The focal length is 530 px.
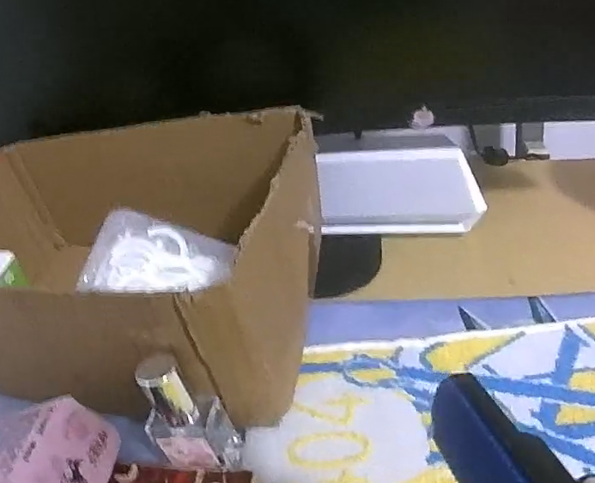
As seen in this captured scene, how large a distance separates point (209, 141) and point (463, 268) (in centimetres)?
18.9

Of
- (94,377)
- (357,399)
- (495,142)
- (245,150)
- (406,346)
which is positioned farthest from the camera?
(495,142)

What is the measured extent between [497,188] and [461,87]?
0.14m

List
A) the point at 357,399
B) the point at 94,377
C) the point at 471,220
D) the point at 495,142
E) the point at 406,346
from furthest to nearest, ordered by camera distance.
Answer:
the point at 495,142 → the point at 471,220 → the point at 406,346 → the point at 357,399 → the point at 94,377

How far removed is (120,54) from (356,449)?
0.896ft

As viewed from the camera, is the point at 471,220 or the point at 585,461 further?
the point at 471,220

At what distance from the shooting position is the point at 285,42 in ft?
0.99

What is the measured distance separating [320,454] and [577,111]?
26.2 cm

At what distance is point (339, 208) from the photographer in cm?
38.1

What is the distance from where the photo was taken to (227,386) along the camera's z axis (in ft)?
0.75

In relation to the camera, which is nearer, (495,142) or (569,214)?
(569,214)

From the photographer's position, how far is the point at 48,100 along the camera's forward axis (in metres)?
0.34

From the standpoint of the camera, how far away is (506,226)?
0.38m

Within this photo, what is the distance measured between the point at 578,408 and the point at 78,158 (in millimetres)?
356

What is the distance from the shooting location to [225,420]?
233mm

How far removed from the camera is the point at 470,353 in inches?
11.15

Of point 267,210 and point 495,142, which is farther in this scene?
point 495,142

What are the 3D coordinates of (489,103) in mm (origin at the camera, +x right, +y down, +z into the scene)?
(124, -85, 313)

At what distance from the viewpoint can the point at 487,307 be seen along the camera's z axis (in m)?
0.32

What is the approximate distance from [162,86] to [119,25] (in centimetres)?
5.0

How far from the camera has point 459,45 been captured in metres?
0.29

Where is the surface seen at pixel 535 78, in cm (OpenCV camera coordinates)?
(15.3, -9.9, 29.9)

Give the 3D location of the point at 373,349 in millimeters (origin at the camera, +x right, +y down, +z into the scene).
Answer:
(44, 61, 296)
